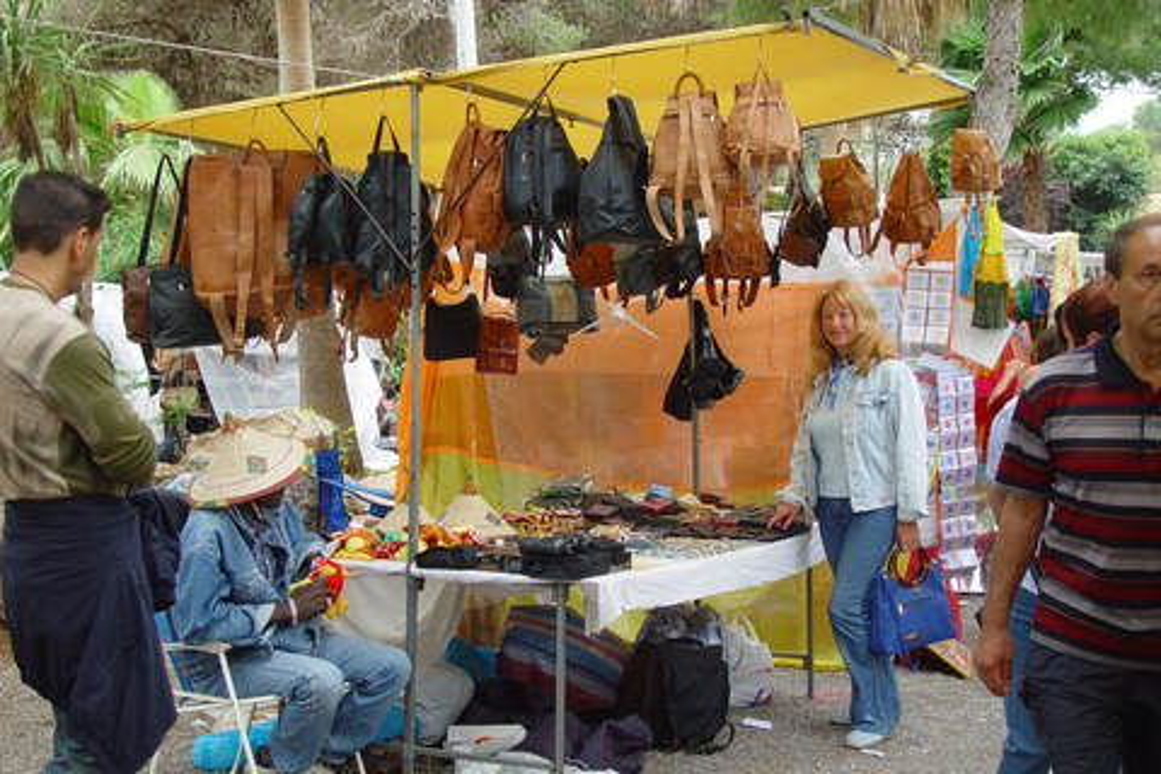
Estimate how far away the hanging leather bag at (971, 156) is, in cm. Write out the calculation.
Edges: (976, 128), (976, 193)
Real span ≈ 33.8 cm
Apparent span = 193 - 128 = 65 px
Focal length ≈ 1130 px
Depth = focal length × real span / apparent span = 1130 × 33.8 / 65 = 587.6 cm
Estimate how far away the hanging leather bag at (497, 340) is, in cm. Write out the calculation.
Edges: (497, 313), (497, 374)
Real span ≈ 34.9 cm
Apparent span = 374 - 313 = 61 px
Depth = focal length × real span / apparent span = 1130 × 34.9 / 61 = 646.5 cm
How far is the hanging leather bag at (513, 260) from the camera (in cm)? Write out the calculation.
Edges: (513, 229), (513, 299)
Real span ≈ 37.6 cm
Apparent span = 299 - 229 = 70 px
Depth = focal length × real span / apparent span = 1130 × 37.6 / 70 = 607.0 cm
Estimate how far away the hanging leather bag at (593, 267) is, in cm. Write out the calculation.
Edges: (605, 243), (605, 298)
Real span ≈ 28.8 cm
Apparent span = 298 - 243 = 55 px
Depth = focal length × real span / apparent span = 1130 × 28.8 / 55 = 591.7 cm
